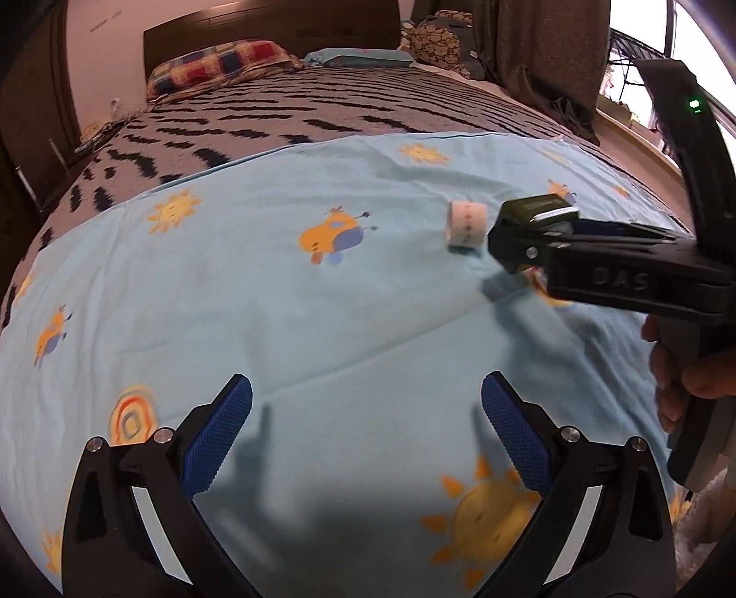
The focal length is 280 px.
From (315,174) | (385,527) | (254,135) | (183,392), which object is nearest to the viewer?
(385,527)

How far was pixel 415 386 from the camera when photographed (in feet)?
0.448

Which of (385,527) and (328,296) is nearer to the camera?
(385,527)

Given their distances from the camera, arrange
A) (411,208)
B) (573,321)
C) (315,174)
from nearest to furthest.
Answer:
(573,321), (411,208), (315,174)

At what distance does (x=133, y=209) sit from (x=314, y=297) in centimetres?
27.9

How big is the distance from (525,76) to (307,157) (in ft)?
3.958

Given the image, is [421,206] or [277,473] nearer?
[277,473]

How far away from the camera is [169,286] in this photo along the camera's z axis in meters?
0.172

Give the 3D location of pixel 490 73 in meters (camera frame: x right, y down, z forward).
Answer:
(0.612, -1.124, 0.996)

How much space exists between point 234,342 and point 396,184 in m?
0.199

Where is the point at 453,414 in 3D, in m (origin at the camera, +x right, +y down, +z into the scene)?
(0.042, 0.058, 0.127)

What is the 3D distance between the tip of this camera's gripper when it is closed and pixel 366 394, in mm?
13

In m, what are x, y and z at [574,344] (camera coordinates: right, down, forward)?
(0.136, 0.032, 0.149)

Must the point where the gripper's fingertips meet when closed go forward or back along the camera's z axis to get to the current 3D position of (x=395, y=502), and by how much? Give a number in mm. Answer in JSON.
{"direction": "back", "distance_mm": 30}

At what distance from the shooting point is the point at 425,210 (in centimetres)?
22.9

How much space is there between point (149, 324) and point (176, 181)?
0.720 ft

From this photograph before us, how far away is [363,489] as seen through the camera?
10.4 cm

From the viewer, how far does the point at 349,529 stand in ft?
0.300

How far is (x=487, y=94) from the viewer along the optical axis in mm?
830

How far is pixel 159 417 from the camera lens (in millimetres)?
113

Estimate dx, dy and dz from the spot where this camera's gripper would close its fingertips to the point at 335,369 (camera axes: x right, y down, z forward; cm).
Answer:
(-1.7, 0.2, 1.1)

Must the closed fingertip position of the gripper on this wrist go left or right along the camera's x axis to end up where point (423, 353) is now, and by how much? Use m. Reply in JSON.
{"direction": "right", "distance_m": 0.030}

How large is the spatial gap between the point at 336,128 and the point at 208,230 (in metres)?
0.270

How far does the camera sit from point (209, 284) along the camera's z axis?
0.572 ft

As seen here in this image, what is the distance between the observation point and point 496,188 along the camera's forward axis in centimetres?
24.8

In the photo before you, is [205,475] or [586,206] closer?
[205,475]
